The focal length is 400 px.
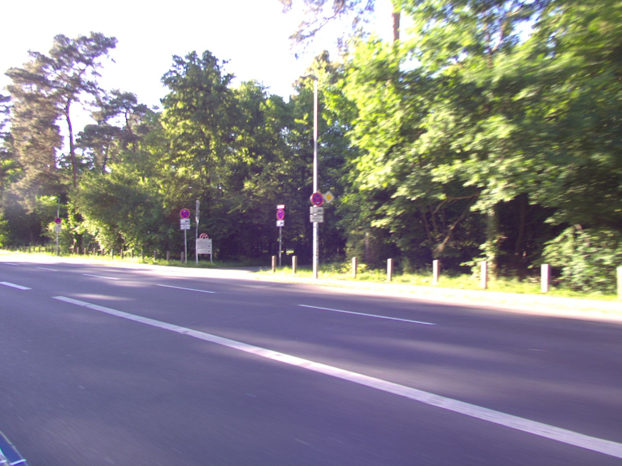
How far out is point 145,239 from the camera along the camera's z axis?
95.6 feet

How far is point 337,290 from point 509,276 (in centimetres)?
758

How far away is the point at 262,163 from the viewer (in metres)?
30.6

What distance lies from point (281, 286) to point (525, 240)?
12468 mm

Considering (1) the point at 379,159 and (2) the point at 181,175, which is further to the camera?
(2) the point at 181,175

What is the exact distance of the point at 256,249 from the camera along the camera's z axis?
34.6 m

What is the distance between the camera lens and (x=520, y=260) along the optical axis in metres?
18.2

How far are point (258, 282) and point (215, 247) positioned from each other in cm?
1470

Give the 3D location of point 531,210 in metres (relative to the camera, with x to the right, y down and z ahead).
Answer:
(9.95, -0.99, 18.19)

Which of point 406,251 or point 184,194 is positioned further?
point 184,194

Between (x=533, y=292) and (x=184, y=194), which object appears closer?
(x=533, y=292)

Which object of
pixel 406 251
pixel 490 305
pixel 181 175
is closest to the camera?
pixel 490 305

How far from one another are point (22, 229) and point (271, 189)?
42.2 meters

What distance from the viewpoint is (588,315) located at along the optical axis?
762 centimetres

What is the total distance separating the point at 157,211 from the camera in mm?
28212

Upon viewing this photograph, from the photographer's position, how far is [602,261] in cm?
1245

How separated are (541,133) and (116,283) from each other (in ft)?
45.0

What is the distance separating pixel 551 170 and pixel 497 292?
3.99m

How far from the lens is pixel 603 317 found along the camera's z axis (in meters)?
7.42

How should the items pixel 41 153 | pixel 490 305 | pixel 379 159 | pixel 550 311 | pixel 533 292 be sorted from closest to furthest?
pixel 550 311
pixel 490 305
pixel 533 292
pixel 379 159
pixel 41 153

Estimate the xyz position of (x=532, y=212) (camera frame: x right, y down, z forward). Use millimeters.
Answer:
(10190, -939, 18527)

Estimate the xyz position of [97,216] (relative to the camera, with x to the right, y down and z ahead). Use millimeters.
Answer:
(-17043, -1276, 31055)

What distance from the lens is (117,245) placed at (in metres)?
32.2
